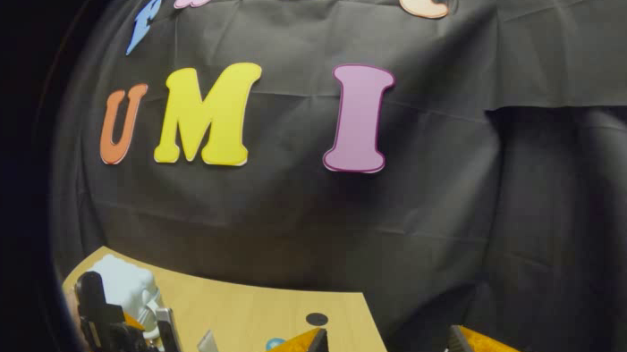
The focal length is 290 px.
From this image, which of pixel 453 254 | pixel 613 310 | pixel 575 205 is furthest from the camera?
pixel 453 254

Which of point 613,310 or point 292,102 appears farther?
point 292,102

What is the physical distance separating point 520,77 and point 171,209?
1102 mm

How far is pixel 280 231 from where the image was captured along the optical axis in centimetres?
72.3

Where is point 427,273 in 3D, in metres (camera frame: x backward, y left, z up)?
(-0.704, -0.309, -0.312)

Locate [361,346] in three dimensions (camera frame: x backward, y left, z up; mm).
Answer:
(-451, -73, -369)

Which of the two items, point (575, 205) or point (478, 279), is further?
point (478, 279)

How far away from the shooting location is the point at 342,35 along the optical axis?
0.76 m

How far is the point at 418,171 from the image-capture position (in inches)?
27.89

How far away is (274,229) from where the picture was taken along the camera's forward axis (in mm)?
724

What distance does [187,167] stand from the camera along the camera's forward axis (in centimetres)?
76.1

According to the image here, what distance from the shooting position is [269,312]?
57.7 centimetres

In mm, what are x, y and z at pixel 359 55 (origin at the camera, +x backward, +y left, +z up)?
(-736, -106, 388)

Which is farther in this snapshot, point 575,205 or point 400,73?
point 400,73

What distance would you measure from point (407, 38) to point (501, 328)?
3.342 feet

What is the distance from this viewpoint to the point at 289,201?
717mm

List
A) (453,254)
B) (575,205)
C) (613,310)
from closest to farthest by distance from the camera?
(613,310) < (575,205) < (453,254)

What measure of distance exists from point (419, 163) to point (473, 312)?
0.56 metres

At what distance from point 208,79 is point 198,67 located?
0.235ft

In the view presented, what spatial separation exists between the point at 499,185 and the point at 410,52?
51.9 centimetres

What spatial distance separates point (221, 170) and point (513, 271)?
0.86 m

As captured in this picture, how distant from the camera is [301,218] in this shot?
2.354ft

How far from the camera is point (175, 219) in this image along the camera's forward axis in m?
0.76
